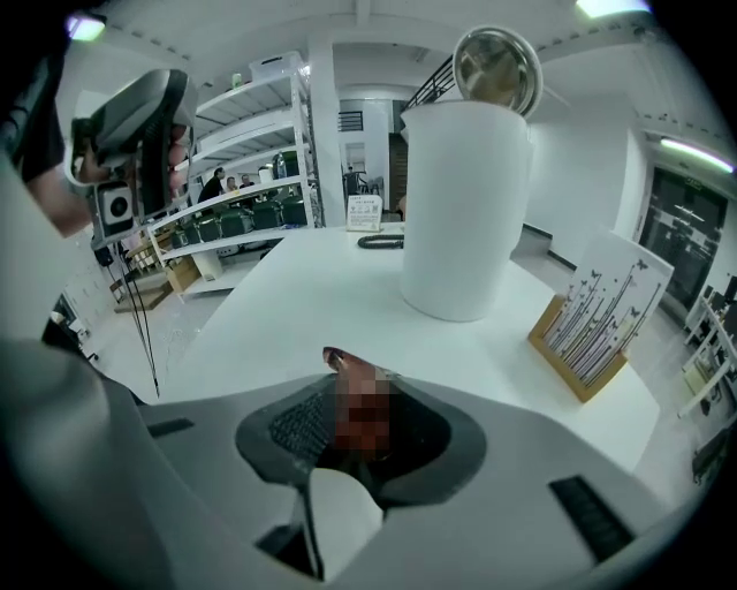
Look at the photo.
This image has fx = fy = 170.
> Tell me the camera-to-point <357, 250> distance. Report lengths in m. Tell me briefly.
About 0.41 m.
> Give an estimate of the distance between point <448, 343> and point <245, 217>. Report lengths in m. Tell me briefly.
It comes to 1.90 m.
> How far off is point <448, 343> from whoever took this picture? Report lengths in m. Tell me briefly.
It's 0.17 m away.
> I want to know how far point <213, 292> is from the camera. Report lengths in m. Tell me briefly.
It's about 1.77 m away.
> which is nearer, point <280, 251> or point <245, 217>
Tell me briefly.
That's point <280, 251>.
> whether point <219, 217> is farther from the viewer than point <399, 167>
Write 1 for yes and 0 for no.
0
